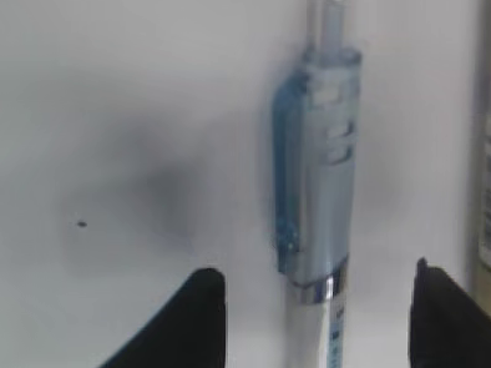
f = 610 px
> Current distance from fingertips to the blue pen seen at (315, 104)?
42 mm.
